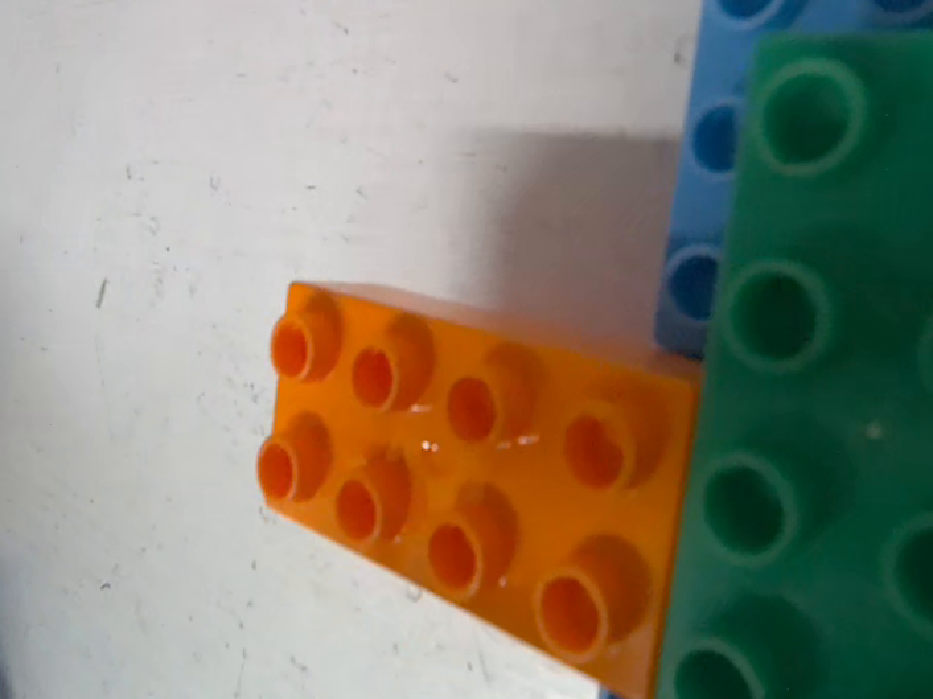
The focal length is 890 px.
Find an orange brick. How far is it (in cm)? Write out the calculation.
Location: (483, 469)
Opposite edges: (443, 599), (509, 325)
Apparent size = √((509 − 443)² + (599 − 325)²) = 282 px
Actual size ≈ 3.0 cm
Distance from the camera = focal length × actual size / apparent size = 890 × 3.0 / 282 = 9.5 cm
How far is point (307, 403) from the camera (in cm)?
12.2
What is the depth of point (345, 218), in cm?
17.4
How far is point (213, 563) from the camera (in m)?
0.20
